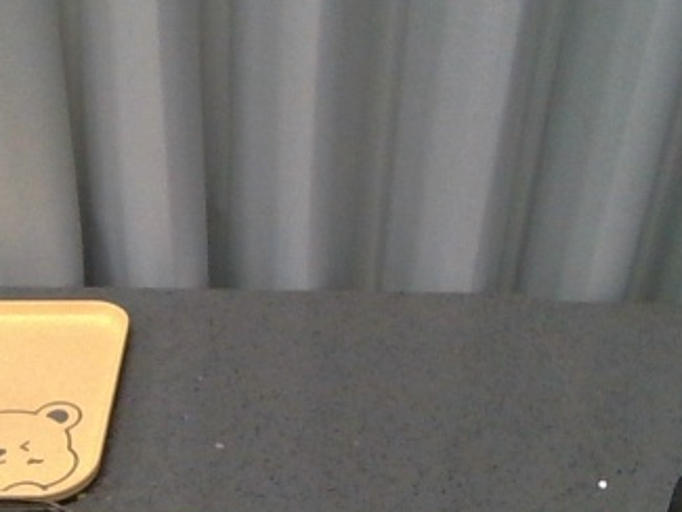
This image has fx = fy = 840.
Of the spot at pixel <26, 313> and the spot at pixel <538, 257>, the one farther from the camera is the spot at pixel <538, 257>.
Of the spot at pixel <420, 103> and the spot at pixel <173, 485>, the one farther from the camera is the spot at pixel <420, 103>.
The distance from the camera to the spot at pixel <506, 164> is 70.3 cm.
